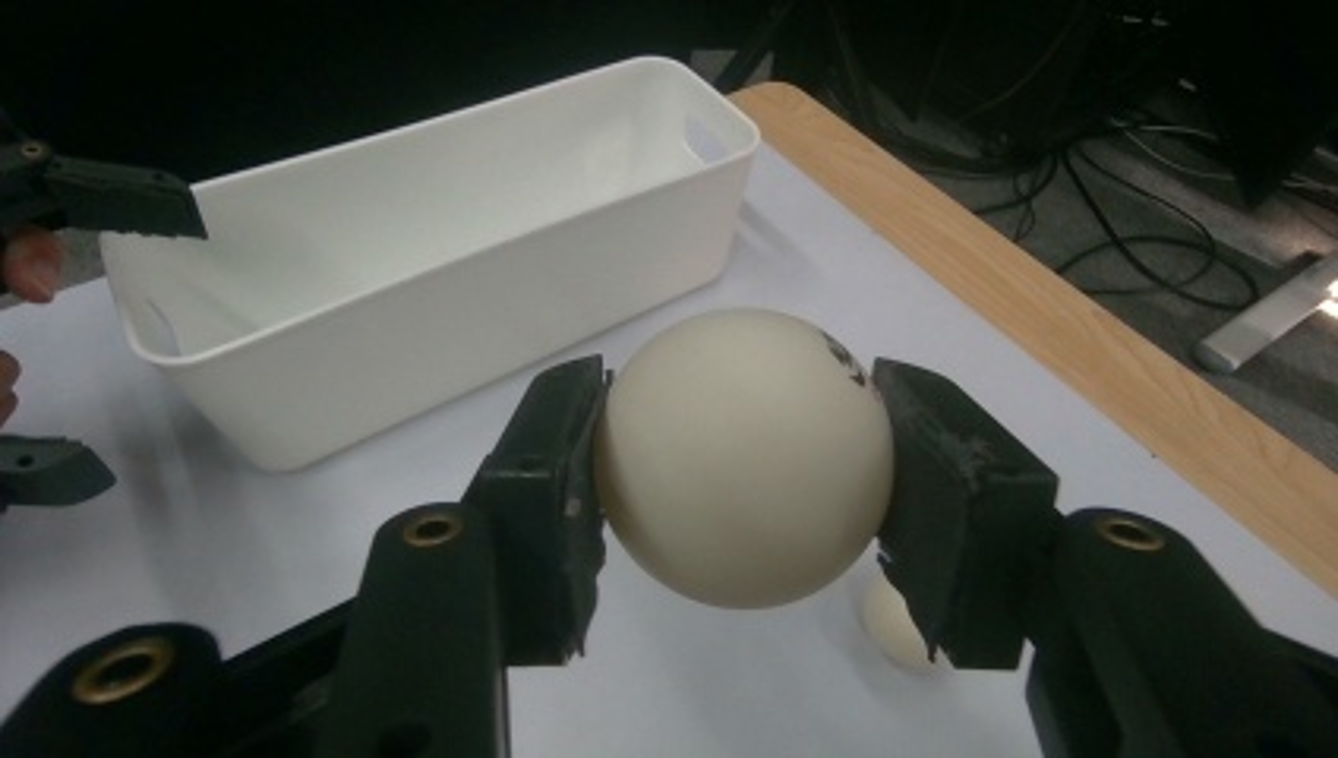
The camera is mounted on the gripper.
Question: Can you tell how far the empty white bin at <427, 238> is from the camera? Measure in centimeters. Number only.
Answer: 36.9

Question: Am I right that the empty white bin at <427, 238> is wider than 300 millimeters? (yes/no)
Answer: no

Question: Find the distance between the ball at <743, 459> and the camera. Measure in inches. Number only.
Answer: 3.1

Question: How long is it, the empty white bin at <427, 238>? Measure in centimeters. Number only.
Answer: 27.5

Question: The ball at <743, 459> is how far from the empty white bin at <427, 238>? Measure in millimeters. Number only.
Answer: 333

